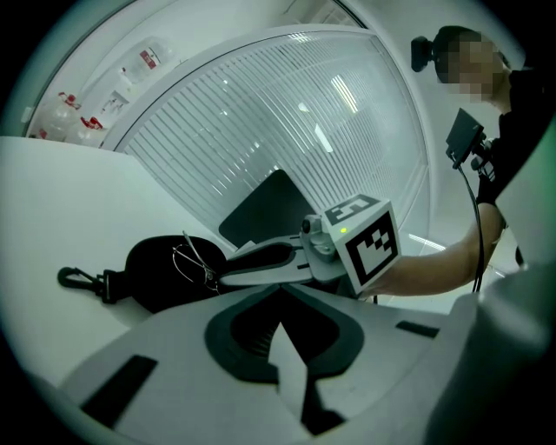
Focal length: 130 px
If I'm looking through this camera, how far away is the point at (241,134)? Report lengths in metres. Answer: approx. 0.297 metres
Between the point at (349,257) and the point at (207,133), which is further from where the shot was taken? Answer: the point at (207,133)
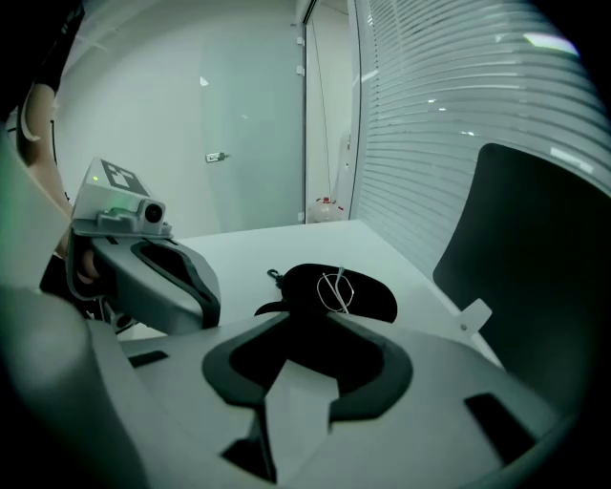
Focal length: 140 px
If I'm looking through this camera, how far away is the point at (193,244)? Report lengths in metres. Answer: approx. 0.348 metres
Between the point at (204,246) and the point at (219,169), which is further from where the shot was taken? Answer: the point at (219,169)
